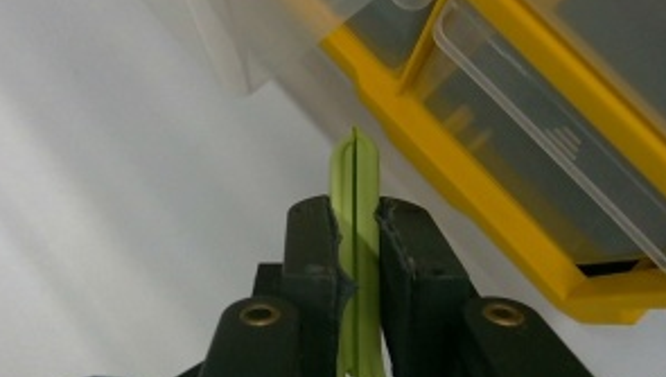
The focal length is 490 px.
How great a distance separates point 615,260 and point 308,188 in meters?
0.14

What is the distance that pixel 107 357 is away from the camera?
221 millimetres

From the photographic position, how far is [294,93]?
26.3cm

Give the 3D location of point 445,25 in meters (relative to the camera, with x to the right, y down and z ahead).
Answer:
(0.037, -0.054, 0.167)

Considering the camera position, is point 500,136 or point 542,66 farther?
point 500,136

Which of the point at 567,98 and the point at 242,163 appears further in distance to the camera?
the point at 242,163

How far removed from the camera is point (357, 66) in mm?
242

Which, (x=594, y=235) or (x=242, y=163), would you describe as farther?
(x=242, y=163)

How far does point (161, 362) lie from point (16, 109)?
0.15m

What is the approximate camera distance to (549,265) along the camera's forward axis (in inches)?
8.74

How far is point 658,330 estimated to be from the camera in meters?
0.24

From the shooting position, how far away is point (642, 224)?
0.15 m

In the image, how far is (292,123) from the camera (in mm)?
259

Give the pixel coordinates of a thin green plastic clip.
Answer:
[355, 267]

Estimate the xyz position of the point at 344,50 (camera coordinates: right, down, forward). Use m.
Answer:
(0.005, -0.067, 0.244)

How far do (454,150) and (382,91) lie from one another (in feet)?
0.14

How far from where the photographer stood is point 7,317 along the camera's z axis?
0.730ft

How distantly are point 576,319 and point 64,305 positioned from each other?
0.24 metres
